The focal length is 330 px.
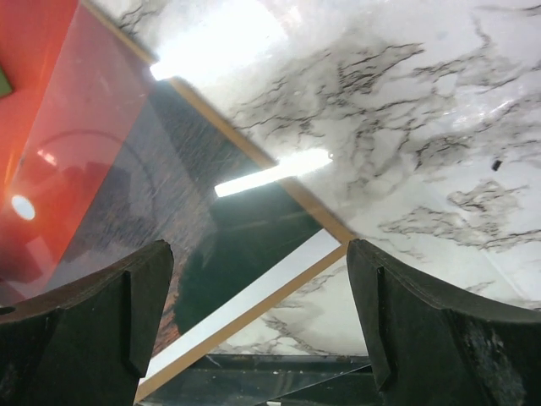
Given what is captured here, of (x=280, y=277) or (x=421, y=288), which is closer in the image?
(x=421, y=288)

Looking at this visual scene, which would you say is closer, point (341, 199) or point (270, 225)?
point (341, 199)

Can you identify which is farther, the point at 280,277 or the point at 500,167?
the point at 280,277

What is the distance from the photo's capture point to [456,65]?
0.497 ft

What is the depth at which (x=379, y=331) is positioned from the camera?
110 mm

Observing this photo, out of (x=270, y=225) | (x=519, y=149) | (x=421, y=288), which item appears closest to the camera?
(x=421, y=288)

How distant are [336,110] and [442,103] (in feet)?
0.170

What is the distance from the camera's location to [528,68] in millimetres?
144

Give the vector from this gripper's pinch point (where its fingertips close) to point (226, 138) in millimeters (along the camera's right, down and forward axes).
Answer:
(-22, -60, 53)

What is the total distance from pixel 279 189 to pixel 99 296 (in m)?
0.135

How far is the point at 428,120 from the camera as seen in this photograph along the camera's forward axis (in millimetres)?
166

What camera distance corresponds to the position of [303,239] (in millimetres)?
221

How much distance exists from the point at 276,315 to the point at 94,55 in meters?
0.222

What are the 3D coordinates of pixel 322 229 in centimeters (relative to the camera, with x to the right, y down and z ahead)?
(3.2, 1.6, 21.4)

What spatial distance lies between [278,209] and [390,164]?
7.3cm

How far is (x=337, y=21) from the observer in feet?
0.515

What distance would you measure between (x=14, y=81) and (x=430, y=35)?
261mm

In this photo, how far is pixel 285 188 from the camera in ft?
0.679

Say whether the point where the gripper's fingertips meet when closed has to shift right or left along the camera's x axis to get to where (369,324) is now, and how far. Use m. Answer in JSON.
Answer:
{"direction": "right", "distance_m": 0.042}

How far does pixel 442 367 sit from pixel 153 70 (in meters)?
0.200

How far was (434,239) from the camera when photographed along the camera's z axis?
195mm

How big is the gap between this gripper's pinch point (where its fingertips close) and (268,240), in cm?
8.0

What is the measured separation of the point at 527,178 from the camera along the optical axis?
0.542 feet

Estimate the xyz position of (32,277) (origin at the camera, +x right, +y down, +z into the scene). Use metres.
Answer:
(-0.253, 0.076, 0.345)

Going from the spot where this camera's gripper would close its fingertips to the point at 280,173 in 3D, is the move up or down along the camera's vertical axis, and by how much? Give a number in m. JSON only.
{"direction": "up", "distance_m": 0.039}

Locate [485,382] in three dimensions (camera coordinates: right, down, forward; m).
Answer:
(0.038, 0.032, 0.059)

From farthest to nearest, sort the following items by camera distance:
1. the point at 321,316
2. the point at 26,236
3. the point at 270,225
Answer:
the point at 26,236, the point at 321,316, the point at 270,225
